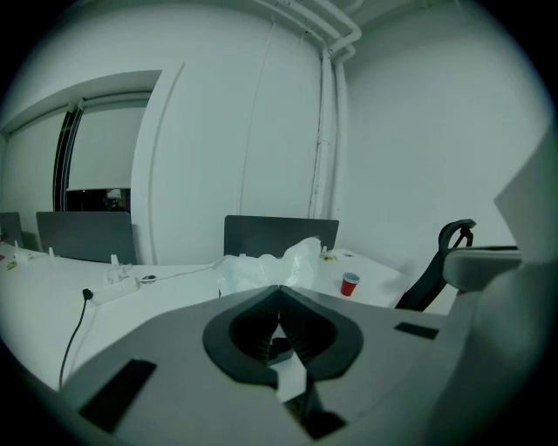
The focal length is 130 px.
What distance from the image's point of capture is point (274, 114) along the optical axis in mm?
685

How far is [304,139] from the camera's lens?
82.7 cm

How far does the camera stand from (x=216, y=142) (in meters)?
0.577

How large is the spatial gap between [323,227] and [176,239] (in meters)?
0.895

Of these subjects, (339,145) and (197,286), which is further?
(339,145)

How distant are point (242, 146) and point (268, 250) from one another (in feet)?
1.942

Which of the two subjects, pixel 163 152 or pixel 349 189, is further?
pixel 349 189

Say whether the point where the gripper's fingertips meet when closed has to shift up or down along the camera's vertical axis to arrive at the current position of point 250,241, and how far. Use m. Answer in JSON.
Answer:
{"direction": "down", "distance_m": 0.044}

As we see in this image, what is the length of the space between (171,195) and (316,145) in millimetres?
982

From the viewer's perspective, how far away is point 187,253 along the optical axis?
0.610m

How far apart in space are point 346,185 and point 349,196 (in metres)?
0.098

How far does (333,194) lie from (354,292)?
29.71 inches

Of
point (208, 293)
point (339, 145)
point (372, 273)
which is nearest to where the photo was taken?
point (208, 293)

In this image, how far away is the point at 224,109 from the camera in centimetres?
54.8

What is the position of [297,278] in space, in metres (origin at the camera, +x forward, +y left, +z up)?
(0.126, -0.019, -0.056)

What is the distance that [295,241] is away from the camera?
0.798 metres

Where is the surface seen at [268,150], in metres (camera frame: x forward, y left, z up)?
(0.723, 0.058, 0.431)

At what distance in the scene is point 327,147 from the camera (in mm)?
844

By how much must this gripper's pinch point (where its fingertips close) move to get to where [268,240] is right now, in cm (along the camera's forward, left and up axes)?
(59.9, 6.1, -4.6)

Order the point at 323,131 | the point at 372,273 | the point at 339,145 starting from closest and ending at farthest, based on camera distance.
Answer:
the point at 372,273, the point at 323,131, the point at 339,145

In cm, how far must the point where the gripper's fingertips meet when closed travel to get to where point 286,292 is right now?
1.6

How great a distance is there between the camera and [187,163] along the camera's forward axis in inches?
21.02

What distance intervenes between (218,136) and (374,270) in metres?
1.206

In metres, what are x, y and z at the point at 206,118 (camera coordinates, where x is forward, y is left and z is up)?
(0.518, 0.371, 0.537)

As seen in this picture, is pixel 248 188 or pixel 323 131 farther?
pixel 323 131

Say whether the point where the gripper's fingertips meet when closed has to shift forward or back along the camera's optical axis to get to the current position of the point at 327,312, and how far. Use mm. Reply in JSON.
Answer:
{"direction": "back", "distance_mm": 48}

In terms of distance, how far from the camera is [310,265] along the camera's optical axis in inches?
5.10
